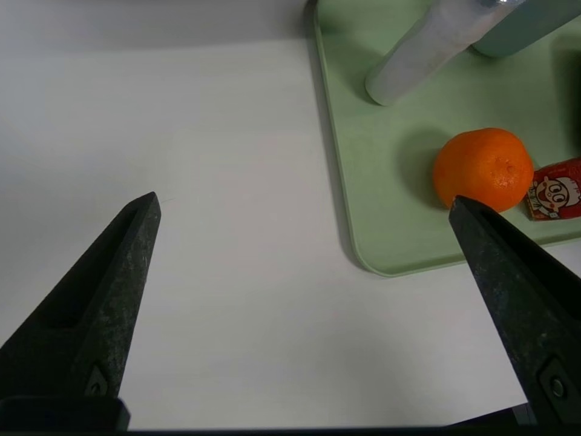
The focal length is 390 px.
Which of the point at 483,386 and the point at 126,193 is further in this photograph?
the point at 483,386

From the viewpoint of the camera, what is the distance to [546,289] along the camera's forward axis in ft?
0.303

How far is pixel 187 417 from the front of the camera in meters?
0.302

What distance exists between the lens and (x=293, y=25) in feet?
1.176

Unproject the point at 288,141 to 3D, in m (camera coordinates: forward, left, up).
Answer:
(0.345, 0.002, 0.067)

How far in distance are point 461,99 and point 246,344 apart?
0.307m

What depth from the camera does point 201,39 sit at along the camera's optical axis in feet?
1.111

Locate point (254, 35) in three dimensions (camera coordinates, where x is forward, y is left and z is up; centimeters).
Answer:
(34.9, 3.3, 16.4)

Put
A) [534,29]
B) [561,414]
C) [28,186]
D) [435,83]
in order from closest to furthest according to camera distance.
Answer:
[561,414], [28,186], [534,29], [435,83]

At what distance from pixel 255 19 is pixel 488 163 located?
0.234 m

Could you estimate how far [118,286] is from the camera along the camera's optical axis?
86 millimetres

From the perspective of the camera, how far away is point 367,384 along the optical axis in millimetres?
335

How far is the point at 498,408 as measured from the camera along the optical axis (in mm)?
359

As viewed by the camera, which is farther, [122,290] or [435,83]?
[435,83]

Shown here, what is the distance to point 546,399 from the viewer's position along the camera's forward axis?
8.3 centimetres

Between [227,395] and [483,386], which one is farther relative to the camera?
[483,386]

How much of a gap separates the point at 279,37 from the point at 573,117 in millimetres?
314

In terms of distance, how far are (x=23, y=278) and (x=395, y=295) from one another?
0.305 meters

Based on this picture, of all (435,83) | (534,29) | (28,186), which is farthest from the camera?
(435,83)

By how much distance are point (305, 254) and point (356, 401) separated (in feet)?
0.433

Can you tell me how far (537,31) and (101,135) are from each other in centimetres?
37.6

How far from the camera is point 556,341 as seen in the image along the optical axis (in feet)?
0.260

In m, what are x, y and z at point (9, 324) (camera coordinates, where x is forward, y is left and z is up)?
(0.283, 0.211, -0.080)
